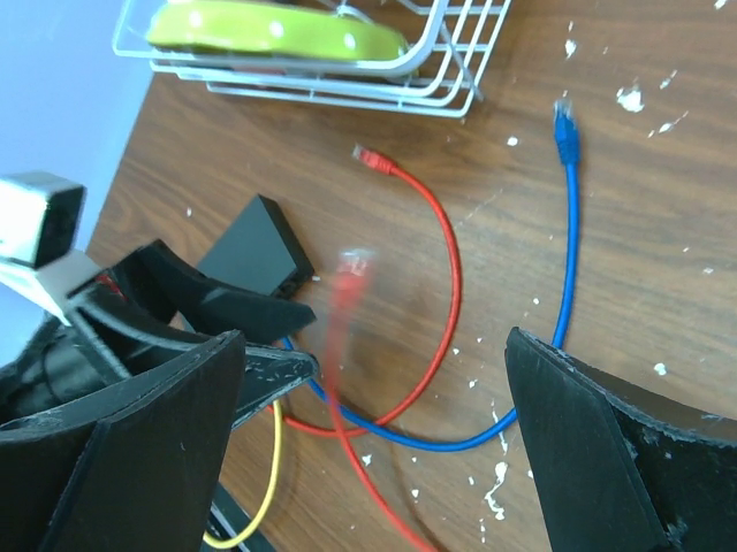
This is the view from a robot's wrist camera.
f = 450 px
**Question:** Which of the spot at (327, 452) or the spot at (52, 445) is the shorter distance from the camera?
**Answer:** The spot at (52, 445) is closer to the camera.

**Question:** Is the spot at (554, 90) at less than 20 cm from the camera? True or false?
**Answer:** False

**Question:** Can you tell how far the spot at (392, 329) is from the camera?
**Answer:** I'd estimate 36.4 cm.

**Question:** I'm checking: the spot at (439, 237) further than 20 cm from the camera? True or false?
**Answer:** True

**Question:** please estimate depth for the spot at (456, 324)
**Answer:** 33.4 cm from the camera.

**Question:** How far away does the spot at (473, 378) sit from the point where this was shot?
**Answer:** Somewhere near 32.0 cm.

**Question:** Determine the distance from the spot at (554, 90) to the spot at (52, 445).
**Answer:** The distance is about 34.9 cm.

